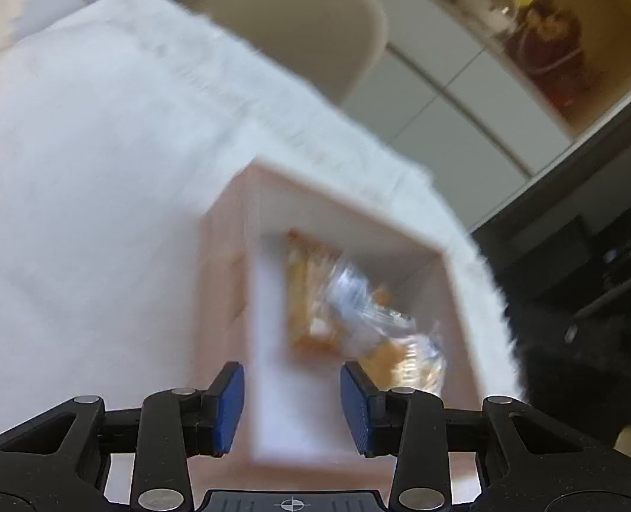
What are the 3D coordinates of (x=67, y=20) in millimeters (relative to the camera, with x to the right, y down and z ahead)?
(-244, -239, 345)

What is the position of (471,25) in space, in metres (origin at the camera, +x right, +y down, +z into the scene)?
(0.432, -0.628, 1.040)

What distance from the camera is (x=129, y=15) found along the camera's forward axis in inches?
16.25

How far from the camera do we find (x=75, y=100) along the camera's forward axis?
11.88 inches

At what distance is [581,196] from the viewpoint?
8.550 ft

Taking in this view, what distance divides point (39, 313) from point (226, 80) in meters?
0.33

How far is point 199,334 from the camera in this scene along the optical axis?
0.841ft

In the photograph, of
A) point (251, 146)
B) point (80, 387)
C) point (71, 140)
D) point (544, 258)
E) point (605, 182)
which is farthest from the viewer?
point (605, 182)

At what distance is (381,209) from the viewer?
48.4 centimetres

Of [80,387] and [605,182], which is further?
[605,182]

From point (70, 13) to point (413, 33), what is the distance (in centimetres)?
93.7

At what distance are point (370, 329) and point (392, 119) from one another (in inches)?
41.22

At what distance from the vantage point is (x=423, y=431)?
0.08m

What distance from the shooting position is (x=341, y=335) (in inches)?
12.21

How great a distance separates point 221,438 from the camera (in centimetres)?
9.3

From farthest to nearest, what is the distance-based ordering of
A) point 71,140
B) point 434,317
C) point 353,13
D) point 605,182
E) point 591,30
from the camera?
point 605,182, point 591,30, point 353,13, point 434,317, point 71,140

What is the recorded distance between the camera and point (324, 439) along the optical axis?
0.900 ft

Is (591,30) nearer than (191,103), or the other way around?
(191,103)

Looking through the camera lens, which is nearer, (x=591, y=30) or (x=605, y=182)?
(x=591, y=30)

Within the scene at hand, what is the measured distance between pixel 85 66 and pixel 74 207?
0.526ft

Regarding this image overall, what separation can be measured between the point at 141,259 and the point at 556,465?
0.26m

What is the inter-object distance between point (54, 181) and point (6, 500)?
0.844ft

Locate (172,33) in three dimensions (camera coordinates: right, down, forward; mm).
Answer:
(-159, -255, 440)
